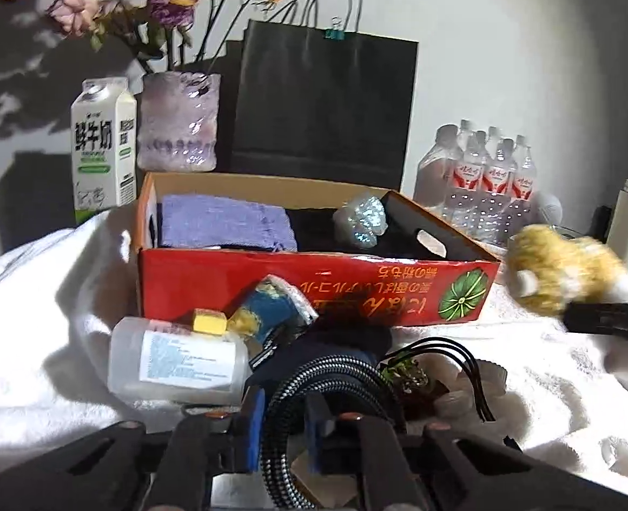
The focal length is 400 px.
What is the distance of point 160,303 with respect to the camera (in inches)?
10.25

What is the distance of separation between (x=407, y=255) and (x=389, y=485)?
38.5 cm

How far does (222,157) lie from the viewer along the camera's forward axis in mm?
583

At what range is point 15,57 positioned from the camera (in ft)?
1.75

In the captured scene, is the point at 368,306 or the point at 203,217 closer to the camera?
the point at 368,306

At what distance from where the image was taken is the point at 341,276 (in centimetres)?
30.1

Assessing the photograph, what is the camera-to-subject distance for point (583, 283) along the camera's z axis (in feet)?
0.68

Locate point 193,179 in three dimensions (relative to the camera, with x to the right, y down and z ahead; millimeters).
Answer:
(-138, -90, 451)

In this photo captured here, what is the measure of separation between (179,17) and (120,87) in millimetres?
128

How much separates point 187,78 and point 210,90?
39mm

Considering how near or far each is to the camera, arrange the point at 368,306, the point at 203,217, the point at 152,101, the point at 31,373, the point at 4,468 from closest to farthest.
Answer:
the point at 4,468 < the point at 31,373 < the point at 368,306 < the point at 203,217 < the point at 152,101

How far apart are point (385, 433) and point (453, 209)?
0.68m

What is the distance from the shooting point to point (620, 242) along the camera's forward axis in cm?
49.4

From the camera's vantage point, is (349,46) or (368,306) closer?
(368,306)

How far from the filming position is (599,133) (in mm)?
696

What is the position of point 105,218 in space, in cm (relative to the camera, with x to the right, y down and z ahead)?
(-21.4, -4.2, 38.0)

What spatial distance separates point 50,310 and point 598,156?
99.1cm

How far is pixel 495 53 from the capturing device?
0.63 metres

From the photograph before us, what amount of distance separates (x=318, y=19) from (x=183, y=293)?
0.54 meters

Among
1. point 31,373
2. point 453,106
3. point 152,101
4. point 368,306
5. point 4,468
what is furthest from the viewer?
point 453,106

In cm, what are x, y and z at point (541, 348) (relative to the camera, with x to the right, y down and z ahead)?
(23.0, 8.7, 35.3)

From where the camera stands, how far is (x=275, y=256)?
278 mm

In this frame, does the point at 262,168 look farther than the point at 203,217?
Yes
